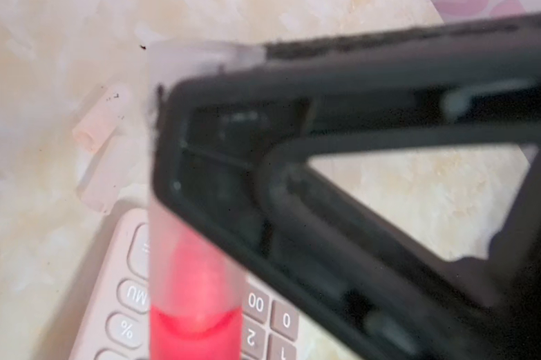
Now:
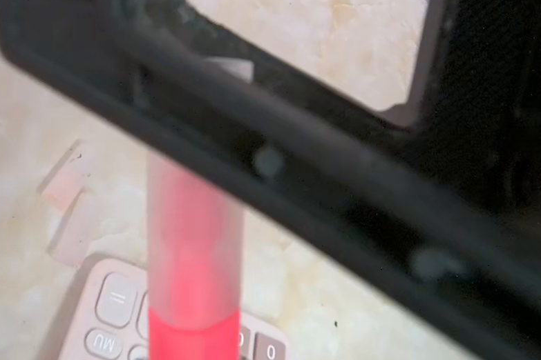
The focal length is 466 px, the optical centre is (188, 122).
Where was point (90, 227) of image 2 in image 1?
[121, 172]
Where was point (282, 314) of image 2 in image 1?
hidden
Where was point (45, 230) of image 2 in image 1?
[73, 168]
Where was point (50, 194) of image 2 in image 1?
[79, 131]
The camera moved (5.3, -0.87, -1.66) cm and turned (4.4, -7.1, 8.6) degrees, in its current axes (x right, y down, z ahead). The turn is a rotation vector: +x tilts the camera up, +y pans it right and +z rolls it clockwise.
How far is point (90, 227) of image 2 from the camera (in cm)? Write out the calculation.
In image 1: (121, 172)
Lens distortion: small, but non-square pixels can throw off triangulation
Estimated depth ≈ 25.6 cm
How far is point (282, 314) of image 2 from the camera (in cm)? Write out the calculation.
In image 1: hidden, so can't triangulate
Estimated depth ≈ 27.4 cm
